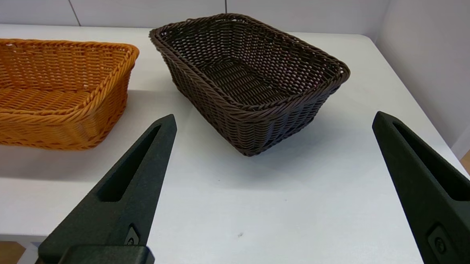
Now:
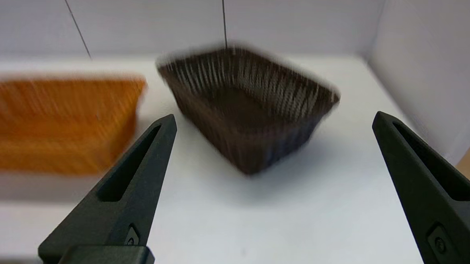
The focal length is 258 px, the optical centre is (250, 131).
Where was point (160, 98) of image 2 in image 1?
[153, 69]
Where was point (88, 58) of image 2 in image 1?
[76, 24]
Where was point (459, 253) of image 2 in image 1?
on the gripper
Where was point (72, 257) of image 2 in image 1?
on the gripper
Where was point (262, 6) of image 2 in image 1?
out of view
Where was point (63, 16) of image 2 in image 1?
out of view
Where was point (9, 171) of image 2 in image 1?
out of view
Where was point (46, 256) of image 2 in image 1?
on the gripper
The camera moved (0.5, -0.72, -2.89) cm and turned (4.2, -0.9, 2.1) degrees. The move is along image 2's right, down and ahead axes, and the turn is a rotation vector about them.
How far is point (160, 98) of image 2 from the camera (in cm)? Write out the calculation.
Same point in image 1: (153, 69)
Lens distortion: small
Without the rotation = (153, 69) rotated by (-4.2, 0.9, -2.1) degrees = (157, 92)
Disparity in y = 92 - 98 = -6 px, too small to triangulate
Depth ≈ 53.6 cm
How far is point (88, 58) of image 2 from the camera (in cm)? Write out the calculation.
Same point in image 1: (76, 24)
Lens distortion: small
Without the rotation = (76, 24) rotated by (-4.2, 0.9, -2.1) degrees = (83, 53)
Disparity in x = 83 - 88 = -5 px, too small to triangulate
Depth ≈ 70.7 cm
